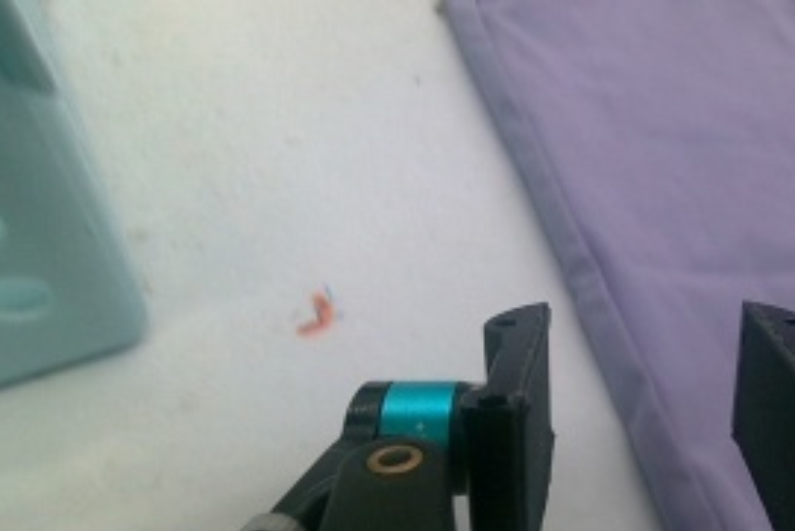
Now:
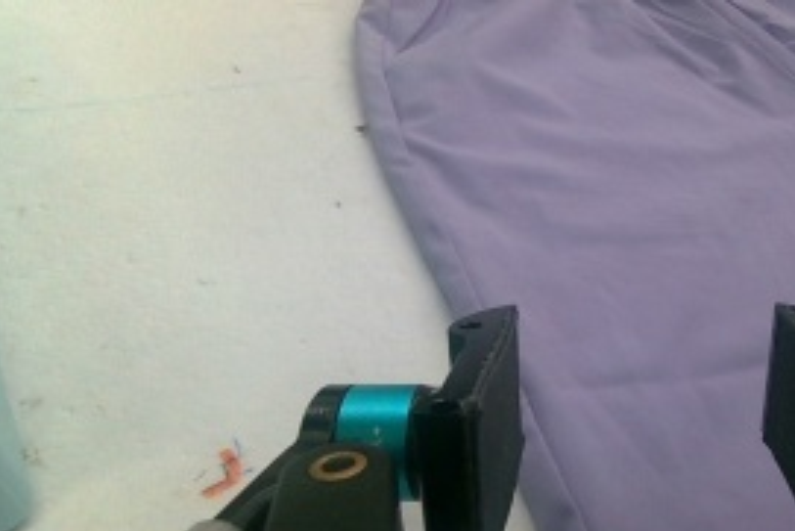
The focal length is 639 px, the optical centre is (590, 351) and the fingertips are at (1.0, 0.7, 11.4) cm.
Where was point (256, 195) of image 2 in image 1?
[338, 63]
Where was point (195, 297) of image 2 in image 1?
[282, 154]
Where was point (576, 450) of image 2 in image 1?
[649, 320]
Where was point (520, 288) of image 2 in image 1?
[595, 173]
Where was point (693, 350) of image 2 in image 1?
[755, 250]
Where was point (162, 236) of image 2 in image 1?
[249, 94]
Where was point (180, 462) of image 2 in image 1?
[275, 301]
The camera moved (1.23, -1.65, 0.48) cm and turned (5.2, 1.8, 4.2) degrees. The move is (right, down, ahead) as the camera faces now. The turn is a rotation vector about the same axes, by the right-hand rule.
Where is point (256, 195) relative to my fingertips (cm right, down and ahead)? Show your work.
In image 1: (338, 63)
Lens distortion: small
With the camera's turn undone = (338, 63) rotated by (-5.2, -1.8, -4.2) degrees = (306, 146)
Parallax in x = 306 − 256 = 50 px
Pixels from centre = 306 − 590 = -284 px
Depth = (focal length × move right − pixels from centre × move ahead) ÷ parallax = (639 × 1.23 − (-284) × 0.48) ÷ 50 = (785.97 − (-136.32)) ÷ 50 = 922.29 ÷ 50 = 18.4 cm
Right of the camera = (x − centre x) × depth ÷ focal length = (256 − 590) × 18.4 ÷ 639 = -9.6 cm
Down from the camera = (y − centre y) × depth ÷ focal length = (195 − 351) × 18.4 ÷ 639 = -4.5 cm
Offset = (right, down, depth) − fingertips = (-9.6, -4.5, 18.4) − (1.0, 0.7, 11.4) = (-10.6, -5.2, 7.0) cm
Between the fingers? no
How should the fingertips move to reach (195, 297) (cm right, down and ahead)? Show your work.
In image 1: (282, 154)
Lens distortion: small
With the camera's turn undone = (282, 154) rotated by (-5.2, -1.8, -4.2) degrees = (252, 237)
Parallax in y = 237 − 297 = -60 px
Pixels from centre = 237 − 351 = -114 px
Depth = (focal length × move down − pixels from centre × move ahead) ÷ parallax = (639 × (-1.65) − (-114) × 0.48) ÷ (-60) = (-1054.35 − (-54.72)) ÷ (-60) = -999.63 ÷ (-60) = 16.7 cm
Right of the camera = (x − centre x) × depth ÷ focal length = (195 − 590) × 16.7 ÷ 639 = -10.3 cm
Down from the camera = (y − centre y) × depth ÷ focal length = (297 − 351) × 16.7 ÷ 639 = -1.4 cm
Offset = (right, down, depth) − fingertips = (-10.3, -1.4, 16.7) − (1.0, 0.7, 11.4) = (-11.3, -2.1, 5.3) cm
Between the fingers? no
